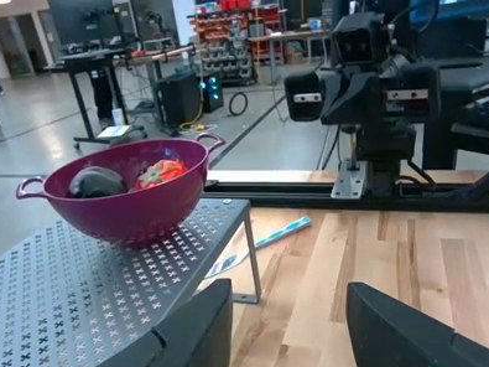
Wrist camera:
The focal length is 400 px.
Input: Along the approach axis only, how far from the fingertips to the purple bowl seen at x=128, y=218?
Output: 208 mm.
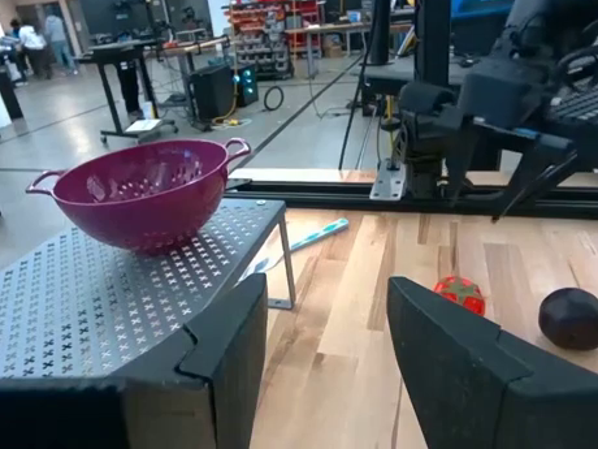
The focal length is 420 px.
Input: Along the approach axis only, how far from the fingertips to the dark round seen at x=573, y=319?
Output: 229 mm.
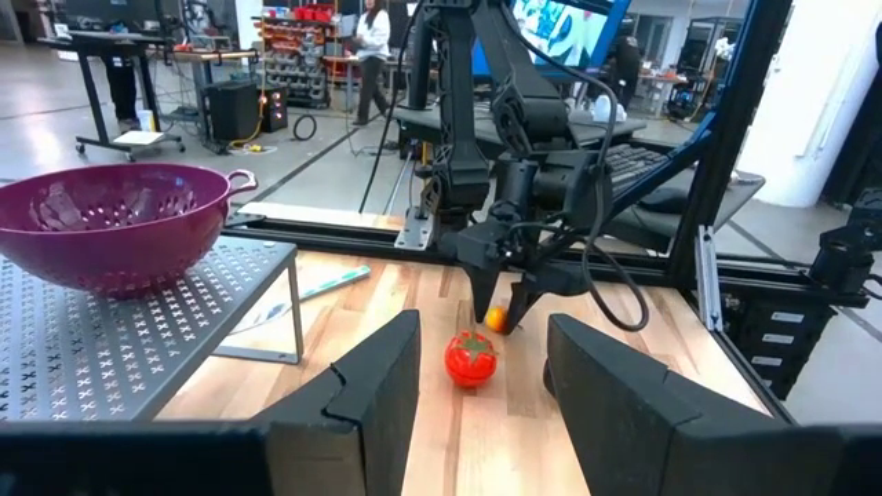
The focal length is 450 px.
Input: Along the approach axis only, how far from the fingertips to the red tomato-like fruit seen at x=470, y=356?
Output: 282 mm.
